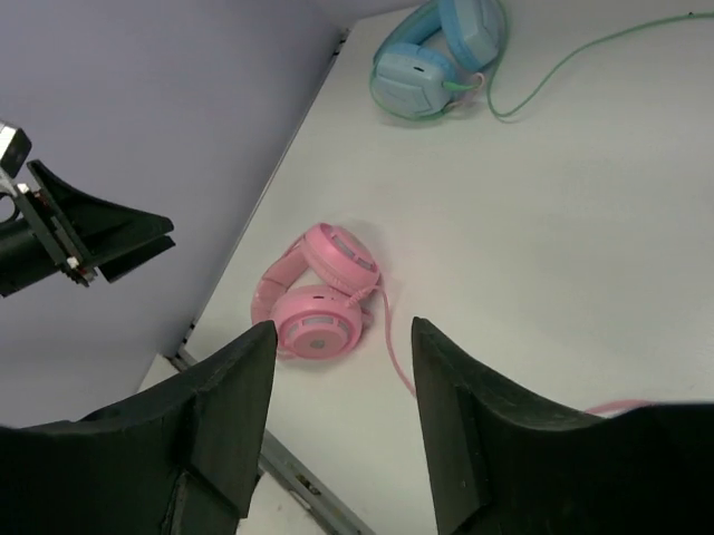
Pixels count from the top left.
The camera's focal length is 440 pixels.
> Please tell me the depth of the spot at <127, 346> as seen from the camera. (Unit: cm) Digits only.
77.4
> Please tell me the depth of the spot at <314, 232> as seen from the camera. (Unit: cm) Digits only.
49.8
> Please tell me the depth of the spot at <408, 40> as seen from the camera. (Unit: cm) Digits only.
63.1
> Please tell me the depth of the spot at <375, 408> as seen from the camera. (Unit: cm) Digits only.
47.9
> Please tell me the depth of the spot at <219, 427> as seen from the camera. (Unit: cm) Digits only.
8.5
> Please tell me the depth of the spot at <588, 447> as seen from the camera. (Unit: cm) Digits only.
3.9
